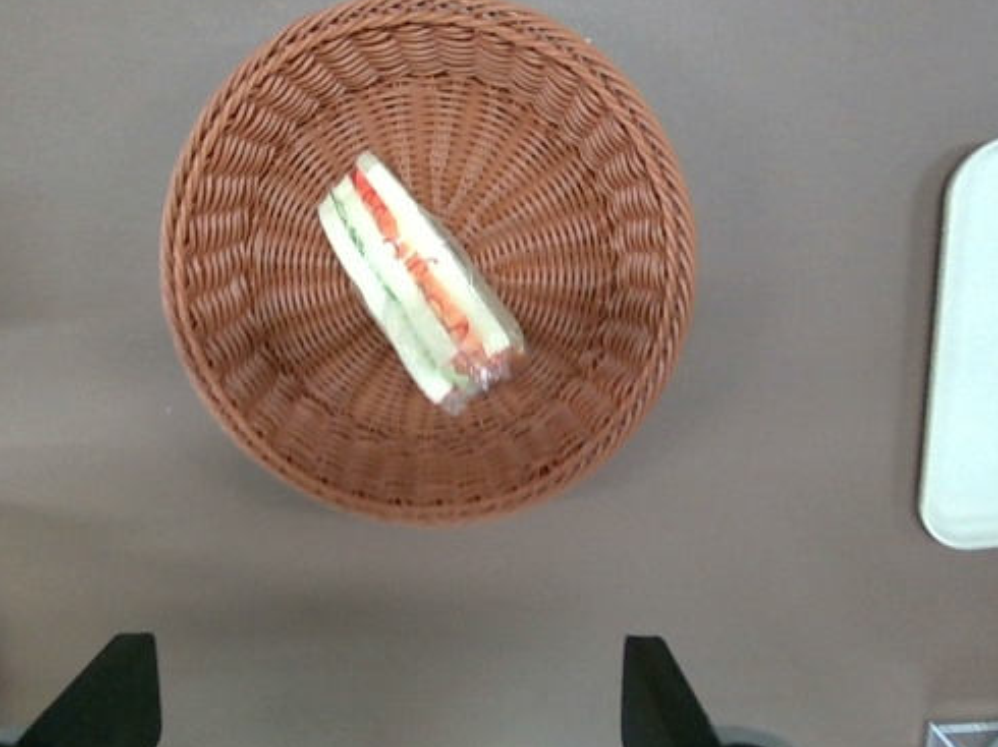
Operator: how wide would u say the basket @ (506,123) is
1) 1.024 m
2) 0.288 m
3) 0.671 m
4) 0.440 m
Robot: 2
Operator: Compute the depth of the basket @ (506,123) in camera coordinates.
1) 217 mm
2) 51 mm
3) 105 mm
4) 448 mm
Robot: 4
